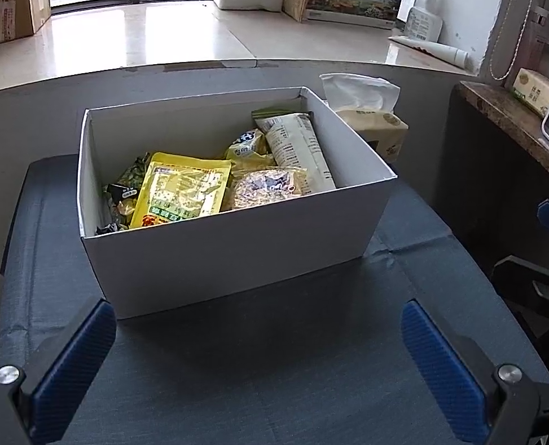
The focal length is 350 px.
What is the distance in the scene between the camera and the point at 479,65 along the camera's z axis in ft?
2.123

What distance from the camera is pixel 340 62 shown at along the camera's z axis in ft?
1.751

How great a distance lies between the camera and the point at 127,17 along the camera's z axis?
2.086 ft

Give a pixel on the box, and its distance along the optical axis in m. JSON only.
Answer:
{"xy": [244, 254], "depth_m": 0.304}

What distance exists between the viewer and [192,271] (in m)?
0.291

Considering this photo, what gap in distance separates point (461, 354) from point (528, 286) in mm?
72

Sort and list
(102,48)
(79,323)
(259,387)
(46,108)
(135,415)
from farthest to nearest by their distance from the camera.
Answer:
(102,48) → (46,108) → (259,387) → (135,415) → (79,323)

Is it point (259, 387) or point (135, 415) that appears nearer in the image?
point (135, 415)

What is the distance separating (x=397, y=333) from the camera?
1.100 feet

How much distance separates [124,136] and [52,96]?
154mm

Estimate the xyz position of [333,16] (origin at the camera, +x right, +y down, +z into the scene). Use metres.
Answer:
(0.154, -0.519, 0.756)

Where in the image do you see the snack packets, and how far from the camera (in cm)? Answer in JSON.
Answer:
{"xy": [185, 190], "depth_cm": 33.1}

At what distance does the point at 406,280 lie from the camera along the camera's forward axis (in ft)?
1.265

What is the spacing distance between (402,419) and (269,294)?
7.28 inches

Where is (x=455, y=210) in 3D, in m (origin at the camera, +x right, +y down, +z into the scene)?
(0.613, -0.033, 1.059)

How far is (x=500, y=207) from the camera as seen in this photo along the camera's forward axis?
1.232 metres

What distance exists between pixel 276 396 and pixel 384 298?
0.163m

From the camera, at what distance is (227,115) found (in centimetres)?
42.4

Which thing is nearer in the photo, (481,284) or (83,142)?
(83,142)
